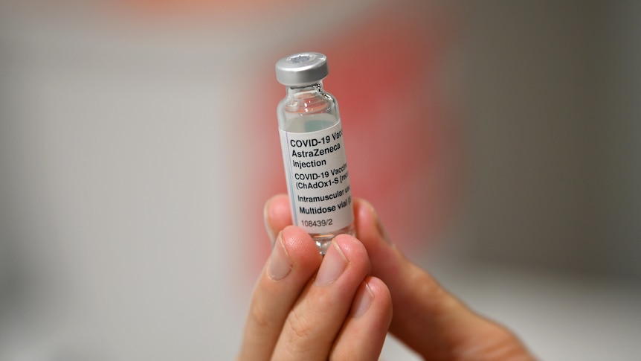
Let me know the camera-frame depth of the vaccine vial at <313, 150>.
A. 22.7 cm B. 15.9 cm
A
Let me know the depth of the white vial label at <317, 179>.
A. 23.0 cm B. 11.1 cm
A
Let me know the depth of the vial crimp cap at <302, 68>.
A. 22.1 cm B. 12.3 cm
A
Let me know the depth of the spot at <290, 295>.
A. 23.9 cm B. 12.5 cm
A
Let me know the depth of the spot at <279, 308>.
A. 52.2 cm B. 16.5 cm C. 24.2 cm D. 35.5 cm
C
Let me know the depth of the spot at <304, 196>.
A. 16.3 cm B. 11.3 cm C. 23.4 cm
C
